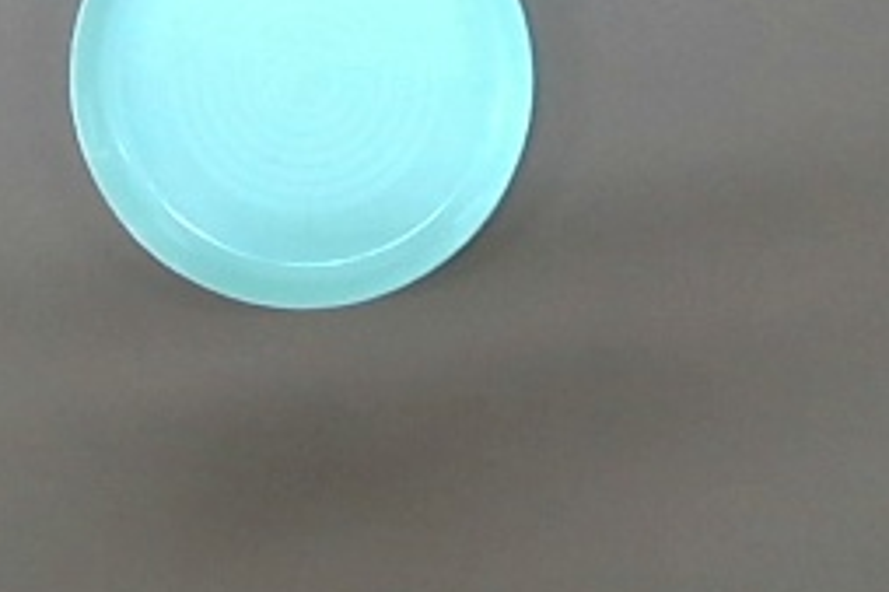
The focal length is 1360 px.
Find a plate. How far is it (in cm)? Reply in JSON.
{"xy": [306, 50], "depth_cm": 55.5}
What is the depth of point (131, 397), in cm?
57.5
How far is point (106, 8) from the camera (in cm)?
55.1
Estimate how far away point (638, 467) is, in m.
0.577
